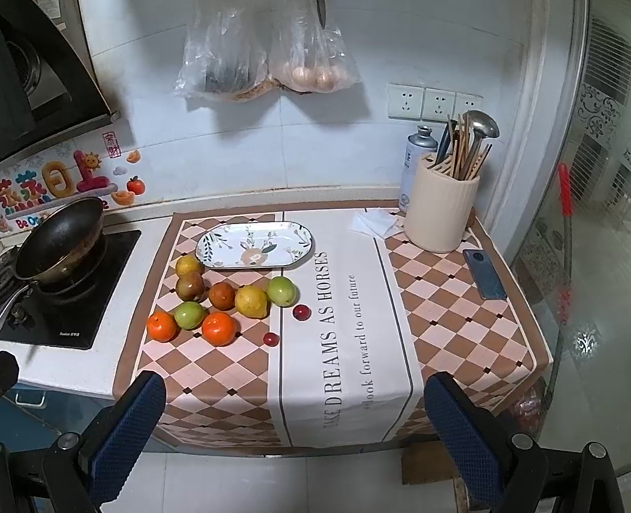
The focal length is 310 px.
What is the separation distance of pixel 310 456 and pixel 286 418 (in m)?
0.718

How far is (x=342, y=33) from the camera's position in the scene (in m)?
0.573

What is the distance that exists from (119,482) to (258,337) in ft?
1.700

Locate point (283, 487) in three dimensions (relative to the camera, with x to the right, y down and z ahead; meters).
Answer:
(-0.109, 0.868, 0.949)

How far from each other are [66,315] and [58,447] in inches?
30.47

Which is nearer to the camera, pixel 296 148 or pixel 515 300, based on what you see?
pixel 515 300

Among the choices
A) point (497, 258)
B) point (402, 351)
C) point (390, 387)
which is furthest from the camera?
point (497, 258)

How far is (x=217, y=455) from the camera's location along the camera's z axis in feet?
3.369

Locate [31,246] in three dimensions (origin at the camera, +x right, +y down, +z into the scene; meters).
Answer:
(-0.800, -0.053, 0.617)

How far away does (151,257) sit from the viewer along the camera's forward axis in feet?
2.427

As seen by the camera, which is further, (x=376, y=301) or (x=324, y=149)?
(x=324, y=149)

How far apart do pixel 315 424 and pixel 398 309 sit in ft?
0.917

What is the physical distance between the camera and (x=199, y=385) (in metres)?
0.494

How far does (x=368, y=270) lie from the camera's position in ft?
2.274

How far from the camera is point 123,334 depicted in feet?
1.858

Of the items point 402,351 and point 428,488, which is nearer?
point 402,351

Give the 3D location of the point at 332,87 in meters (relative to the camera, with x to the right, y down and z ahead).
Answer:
(0.040, -0.351, 0.585)

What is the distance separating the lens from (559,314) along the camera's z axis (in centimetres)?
68.5

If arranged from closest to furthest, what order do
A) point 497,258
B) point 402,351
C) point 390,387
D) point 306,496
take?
point 390,387 → point 402,351 → point 497,258 → point 306,496

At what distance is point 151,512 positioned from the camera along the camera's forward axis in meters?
0.810

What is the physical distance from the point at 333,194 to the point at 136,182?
0.576m

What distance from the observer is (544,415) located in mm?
803

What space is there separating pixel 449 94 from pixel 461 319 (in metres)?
0.552
